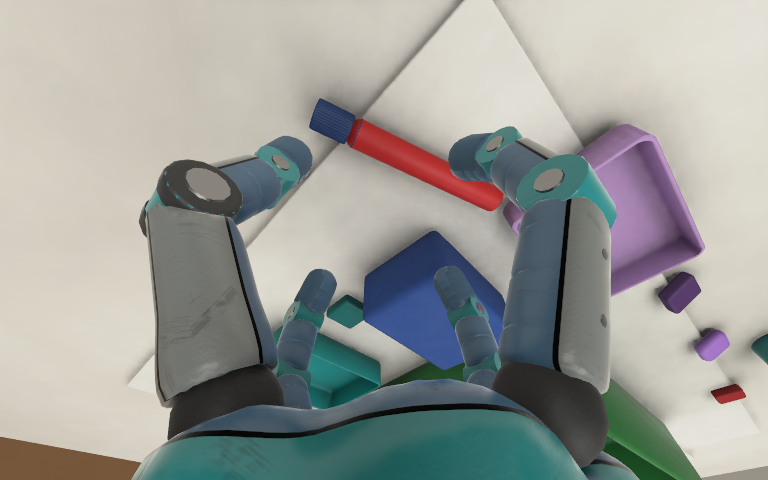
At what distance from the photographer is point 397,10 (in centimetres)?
15.1

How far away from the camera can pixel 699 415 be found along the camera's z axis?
1.559 ft

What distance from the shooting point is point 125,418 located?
18.08 inches

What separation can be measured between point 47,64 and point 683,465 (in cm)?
72.4

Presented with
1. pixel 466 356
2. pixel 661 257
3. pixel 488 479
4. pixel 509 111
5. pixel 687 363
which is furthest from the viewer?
pixel 687 363

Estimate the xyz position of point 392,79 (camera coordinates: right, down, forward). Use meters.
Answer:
(0.005, -0.093, 0.171)

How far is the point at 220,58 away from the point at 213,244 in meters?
0.161

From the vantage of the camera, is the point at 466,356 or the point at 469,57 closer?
the point at 466,356

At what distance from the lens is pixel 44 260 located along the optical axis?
0.253m

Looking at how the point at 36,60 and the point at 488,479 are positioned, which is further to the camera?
the point at 36,60

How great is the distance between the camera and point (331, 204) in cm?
21.6

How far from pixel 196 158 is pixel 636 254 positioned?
0.348m

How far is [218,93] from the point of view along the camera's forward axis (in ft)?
0.570

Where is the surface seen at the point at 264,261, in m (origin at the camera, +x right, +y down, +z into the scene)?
(-0.101, 0.018, 0.250)

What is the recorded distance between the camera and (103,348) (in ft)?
1.108

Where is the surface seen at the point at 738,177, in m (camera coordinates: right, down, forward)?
(0.258, -0.045, 0.214)

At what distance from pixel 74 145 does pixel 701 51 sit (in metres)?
0.382

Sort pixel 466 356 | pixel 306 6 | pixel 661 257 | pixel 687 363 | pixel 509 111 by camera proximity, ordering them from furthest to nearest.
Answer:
1. pixel 687 363
2. pixel 661 257
3. pixel 509 111
4. pixel 306 6
5. pixel 466 356

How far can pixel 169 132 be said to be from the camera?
18.7cm

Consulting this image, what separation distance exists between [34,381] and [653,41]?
70.5 centimetres

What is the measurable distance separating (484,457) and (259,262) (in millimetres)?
251

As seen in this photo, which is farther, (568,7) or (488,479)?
(568,7)

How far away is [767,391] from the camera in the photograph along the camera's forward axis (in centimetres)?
43.8
